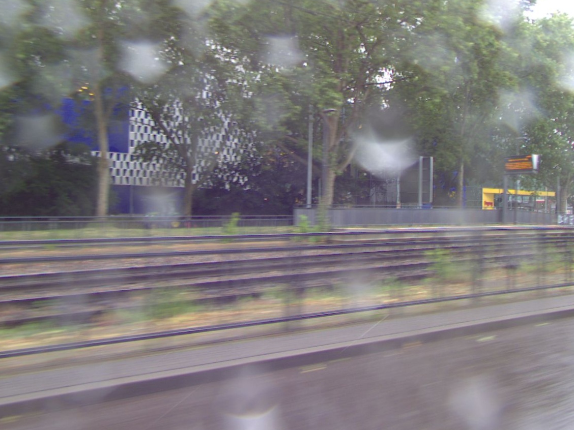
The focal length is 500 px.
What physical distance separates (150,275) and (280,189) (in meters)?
38.5

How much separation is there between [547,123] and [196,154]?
32.2 metres

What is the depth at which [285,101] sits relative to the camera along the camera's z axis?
1020 inches

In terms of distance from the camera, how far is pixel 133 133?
172 feet

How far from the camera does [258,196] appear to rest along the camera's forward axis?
4367 centimetres

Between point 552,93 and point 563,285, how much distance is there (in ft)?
113

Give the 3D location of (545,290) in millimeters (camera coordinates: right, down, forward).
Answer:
(3776, 1058, 7459)

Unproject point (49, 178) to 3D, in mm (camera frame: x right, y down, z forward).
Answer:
(-15368, -2276, 31987)

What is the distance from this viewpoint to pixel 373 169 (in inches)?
2210

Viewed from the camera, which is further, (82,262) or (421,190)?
(421,190)

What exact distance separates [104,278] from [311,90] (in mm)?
18545

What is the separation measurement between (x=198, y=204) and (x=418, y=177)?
66.7ft

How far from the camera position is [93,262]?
12.5m

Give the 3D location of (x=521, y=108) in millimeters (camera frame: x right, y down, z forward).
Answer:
(17962, -7912, 38623)

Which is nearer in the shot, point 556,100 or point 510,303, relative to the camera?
point 510,303

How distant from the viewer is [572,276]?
7.93m

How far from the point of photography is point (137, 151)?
43352 millimetres

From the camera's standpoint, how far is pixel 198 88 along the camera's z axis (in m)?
50.0

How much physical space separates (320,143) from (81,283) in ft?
80.3

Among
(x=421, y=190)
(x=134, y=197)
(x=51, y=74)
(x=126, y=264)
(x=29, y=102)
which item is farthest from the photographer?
(x=134, y=197)

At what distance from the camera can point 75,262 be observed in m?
12.2

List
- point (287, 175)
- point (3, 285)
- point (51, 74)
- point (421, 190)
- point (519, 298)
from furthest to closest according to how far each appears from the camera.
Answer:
point (287, 175), point (421, 190), point (51, 74), point (3, 285), point (519, 298)

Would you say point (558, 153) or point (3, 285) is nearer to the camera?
point (3, 285)
